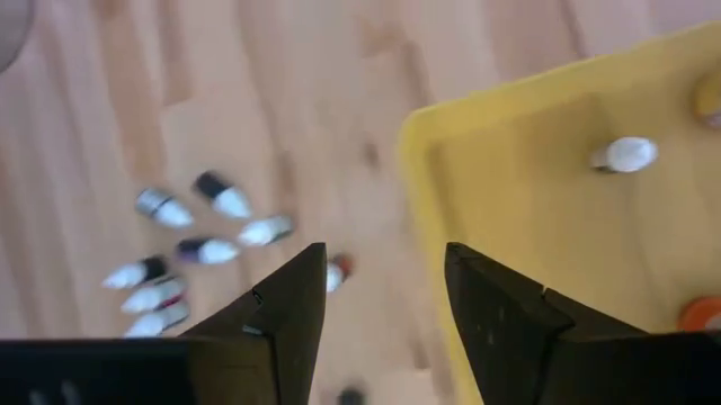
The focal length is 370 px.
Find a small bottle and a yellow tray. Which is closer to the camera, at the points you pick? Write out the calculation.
Small bottle: at (156, 203), depth ≈ 29.0 cm
Yellow tray: at (606, 235), depth ≈ 22.2 cm
Depths: 22.2 < 29.0
Closer to the camera: yellow tray
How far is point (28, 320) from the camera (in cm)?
35.7
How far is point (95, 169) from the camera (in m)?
0.327
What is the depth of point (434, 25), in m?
0.244
